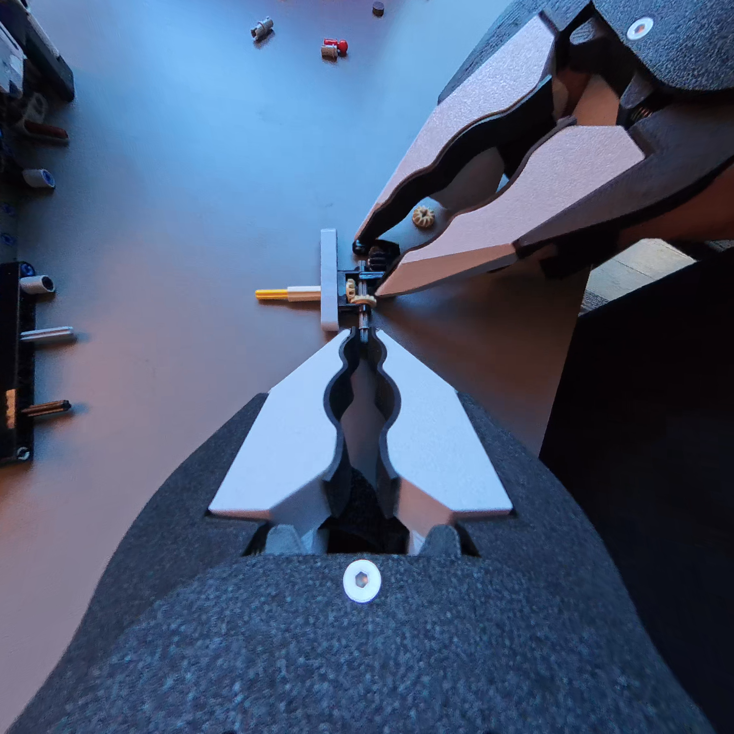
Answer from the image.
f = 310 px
The surface at (138,426) closer than the surface at (383,68)? Write 1 for yes and 0 for no. -> 1
Could you estimate how far the surface at (203,513) is from the camera? Use cm. -> 6.3 centimeters.
What's the distance to the surface at (134,69) from the camera position? Use cm. -> 17.3 centimeters.
depth of the surface at (46,511)
Use cm. -> 12.0 centimeters.
Depth to the surface at (88,204), please. Use cm. -> 15.2 centimeters.
